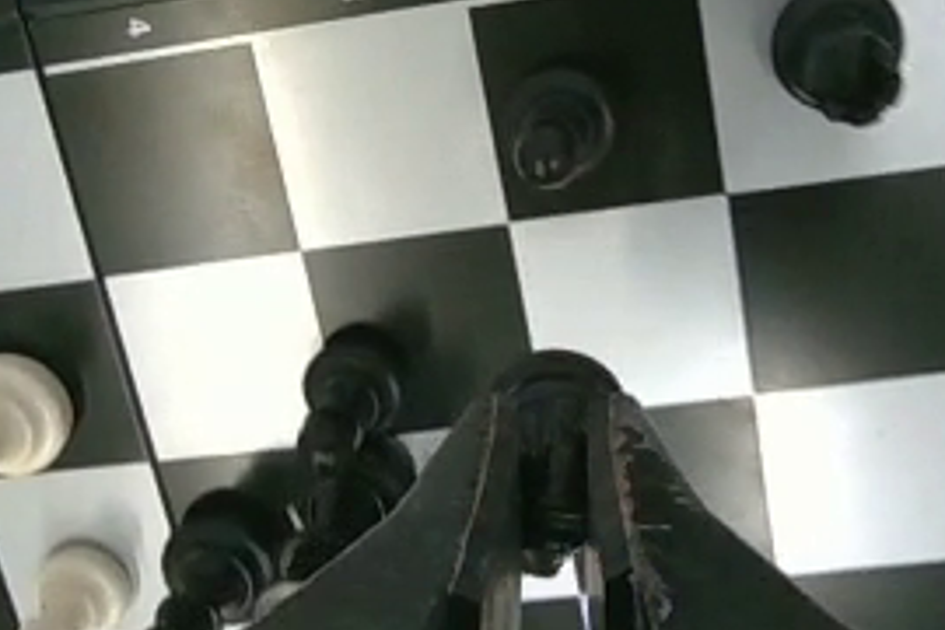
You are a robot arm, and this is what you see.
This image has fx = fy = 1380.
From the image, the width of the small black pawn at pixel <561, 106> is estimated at 0.6in.
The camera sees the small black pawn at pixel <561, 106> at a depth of 7.3in.
